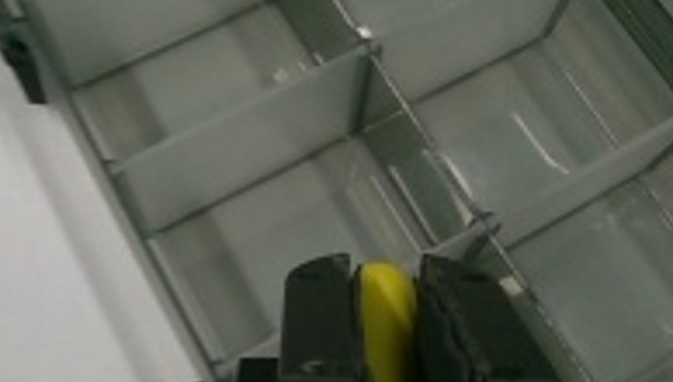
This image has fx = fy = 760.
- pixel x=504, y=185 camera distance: 8.1 inches
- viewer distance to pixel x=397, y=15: 8.8 inches
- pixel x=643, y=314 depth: 7.6 inches
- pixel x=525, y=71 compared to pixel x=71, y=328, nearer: pixel x=71, y=328
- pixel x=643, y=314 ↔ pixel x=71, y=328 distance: 5.7 inches
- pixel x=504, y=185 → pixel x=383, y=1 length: 2.6 inches
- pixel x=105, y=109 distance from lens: 8.2 inches
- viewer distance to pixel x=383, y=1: 8.9 inches
